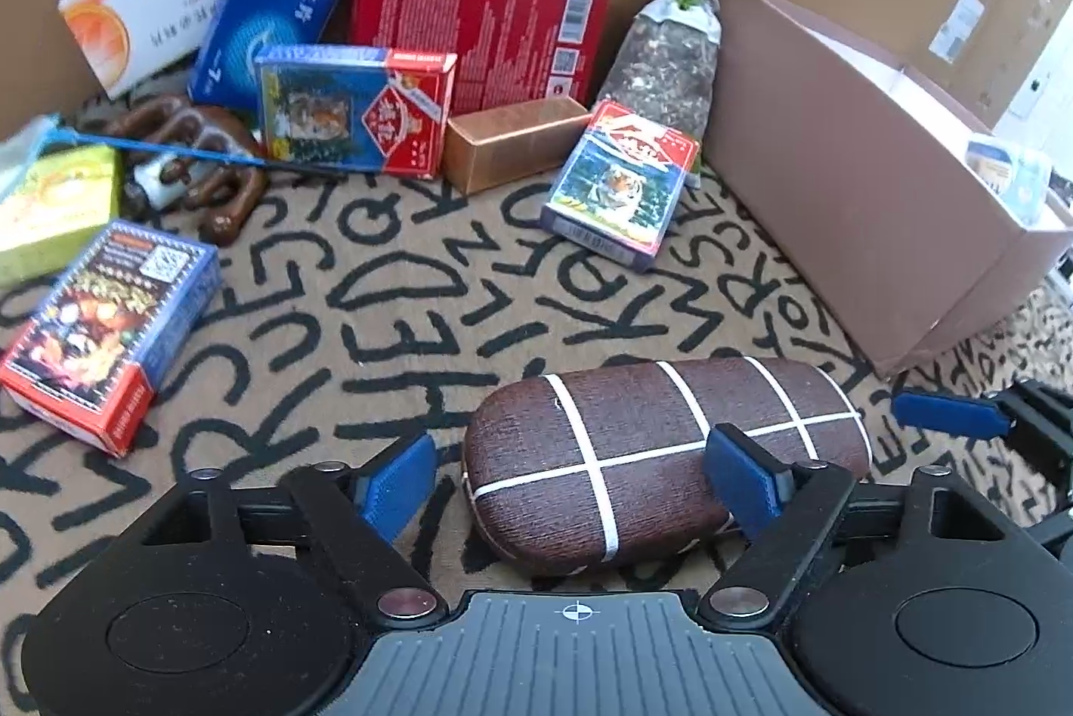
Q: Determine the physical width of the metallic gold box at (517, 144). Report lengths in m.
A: 0.038 m
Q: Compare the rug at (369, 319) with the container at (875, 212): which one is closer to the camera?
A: The rug
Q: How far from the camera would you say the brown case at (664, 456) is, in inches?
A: 5.8 in
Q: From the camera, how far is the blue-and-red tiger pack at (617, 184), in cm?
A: 27.7 cm
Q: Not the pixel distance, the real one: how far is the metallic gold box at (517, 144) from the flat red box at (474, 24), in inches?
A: 2.6 in
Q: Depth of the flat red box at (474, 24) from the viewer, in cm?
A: 25.4 cm
